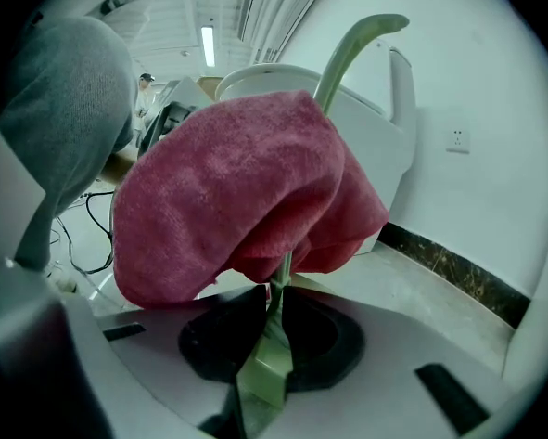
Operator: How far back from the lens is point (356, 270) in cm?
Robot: 31.3 centimeters.
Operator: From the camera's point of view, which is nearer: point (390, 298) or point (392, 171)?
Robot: Point (390, 298).
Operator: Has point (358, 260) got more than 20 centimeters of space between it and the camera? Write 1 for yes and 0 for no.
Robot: 1
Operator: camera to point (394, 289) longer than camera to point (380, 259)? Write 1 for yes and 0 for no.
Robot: 0
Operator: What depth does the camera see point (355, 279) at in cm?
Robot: 28.1 centimeters.
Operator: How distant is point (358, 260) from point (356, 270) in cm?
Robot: 5.5 centimeters.
